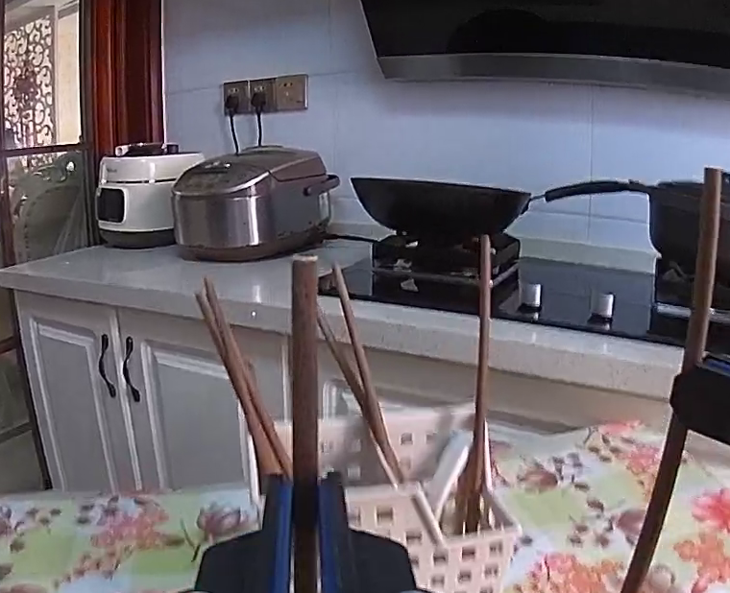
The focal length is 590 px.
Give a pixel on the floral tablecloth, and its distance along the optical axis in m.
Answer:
(21, 581), 0.371 m

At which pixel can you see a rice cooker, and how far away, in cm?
[252, 206], 112.4 cm

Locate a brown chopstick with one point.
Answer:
[306, 369]

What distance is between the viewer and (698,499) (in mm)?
503

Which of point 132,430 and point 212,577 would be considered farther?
point 132,430

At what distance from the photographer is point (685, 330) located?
2.364 feet

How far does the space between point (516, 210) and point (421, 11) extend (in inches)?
17.95

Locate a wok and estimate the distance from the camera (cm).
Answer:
(439, 201), 89.5 cm

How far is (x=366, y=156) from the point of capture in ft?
4.478

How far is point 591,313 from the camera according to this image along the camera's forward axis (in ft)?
2.573

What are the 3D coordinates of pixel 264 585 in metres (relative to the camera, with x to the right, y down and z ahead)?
(-0.015, 0.044, 0.083)

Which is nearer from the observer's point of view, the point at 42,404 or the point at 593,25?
the point at 593,25

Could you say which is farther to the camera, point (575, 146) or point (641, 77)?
point (575, 146)

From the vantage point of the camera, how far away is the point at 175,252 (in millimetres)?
1277

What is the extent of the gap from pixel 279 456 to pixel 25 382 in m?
1.307

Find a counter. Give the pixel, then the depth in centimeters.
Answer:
(136,283), 99.4 centimeters

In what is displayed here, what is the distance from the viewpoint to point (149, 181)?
50.80 inches

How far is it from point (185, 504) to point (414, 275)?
1.900ft

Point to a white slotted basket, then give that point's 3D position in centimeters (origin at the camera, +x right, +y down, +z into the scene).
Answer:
(453, 552), at (5.1, 13.9, 30.3)

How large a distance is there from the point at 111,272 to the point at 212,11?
835 mm

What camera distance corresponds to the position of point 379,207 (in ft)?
3.170

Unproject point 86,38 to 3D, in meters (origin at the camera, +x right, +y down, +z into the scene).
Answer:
(-0.766, -0.754, 1.444)

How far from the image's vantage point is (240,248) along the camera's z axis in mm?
1140
